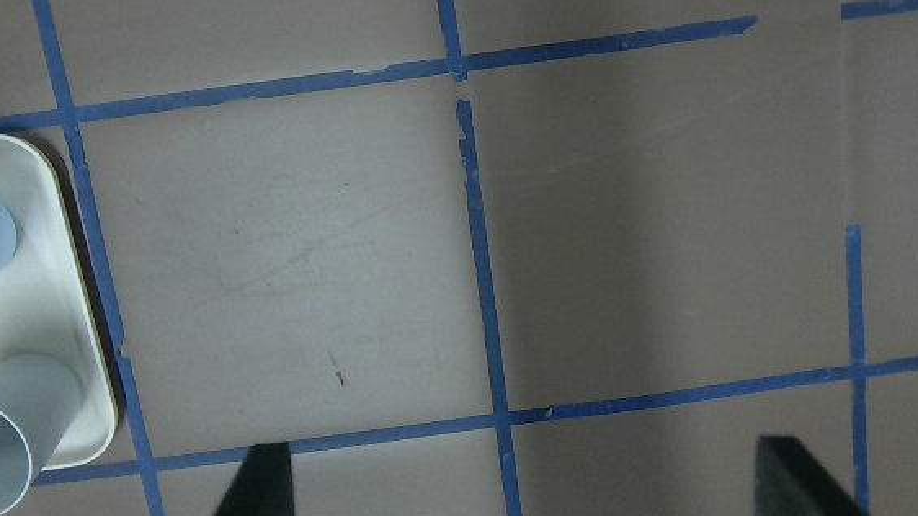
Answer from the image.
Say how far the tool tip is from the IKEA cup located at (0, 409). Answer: roughly 14.9 in
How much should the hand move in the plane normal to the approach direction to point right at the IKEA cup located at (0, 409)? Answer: 10.6 in left; 3.7 in down
